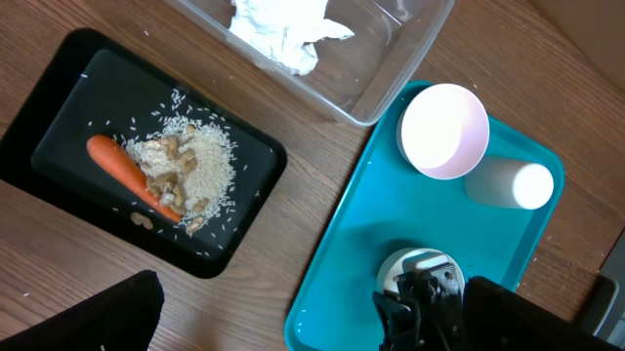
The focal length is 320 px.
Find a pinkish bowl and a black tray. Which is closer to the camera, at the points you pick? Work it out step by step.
Pinkish bowl: at (444, 131), depth ≈ 43.2 cm
Black tray: at (59, 88), depth ≈ 35.7 cm
Compare the depths: 35.7 < 43.2
Closer: black tray
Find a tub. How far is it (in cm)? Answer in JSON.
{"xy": [392, 67], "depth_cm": 38.1}
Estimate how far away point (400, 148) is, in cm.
40.7
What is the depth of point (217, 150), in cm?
39.4
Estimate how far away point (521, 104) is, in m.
0.47
